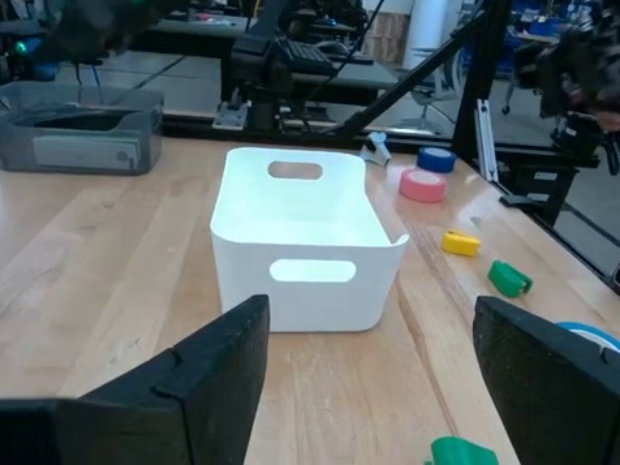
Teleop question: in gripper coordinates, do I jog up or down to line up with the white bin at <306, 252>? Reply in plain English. You'd move down.
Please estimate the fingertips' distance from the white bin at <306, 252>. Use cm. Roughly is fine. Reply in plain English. I estimate 17 centimetres.
